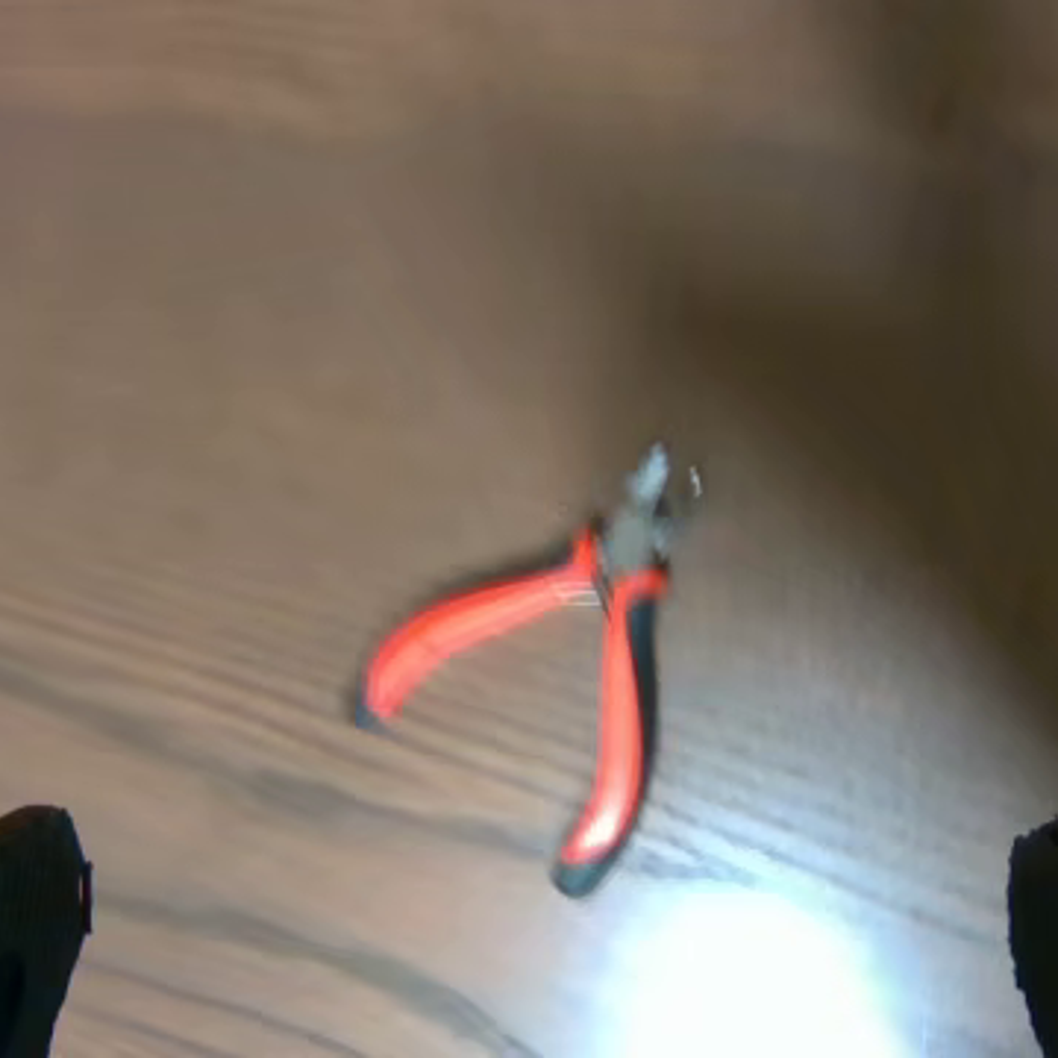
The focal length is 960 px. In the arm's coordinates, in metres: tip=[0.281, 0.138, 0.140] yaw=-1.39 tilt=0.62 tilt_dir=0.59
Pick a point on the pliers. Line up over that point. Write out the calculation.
Pliers: pixel (606, 571)
Where the gripper would land: (709, 732)
Error right in the image ≈ -0.026 m
Error up in the image ≈ 0.040 m
Image right, in the arm's axes = (cos(yaw), sin(yaw)) = (cos(-1.39), sin(-1.39)) = (0.180, -0.984)
Image up, in the arm's axes = (-sin(yaw), cos(yaw)) = (0.984, 0.180)
Move = error right · image right + error up · image up = -0.026 · (0.180, -0.984) + 0.040 · (0.984, 0.180) = (0.035, 0.033) m
New position = tip + move = (0.281, 0.138) + (0.035, 0.033) = (0.316, 0.171) m
Length of the move = √(0.035² + 0.033²) = 0.048 m
Lined up before the move (within 0.02 m)? 0.048 ≥ 0.02, so no
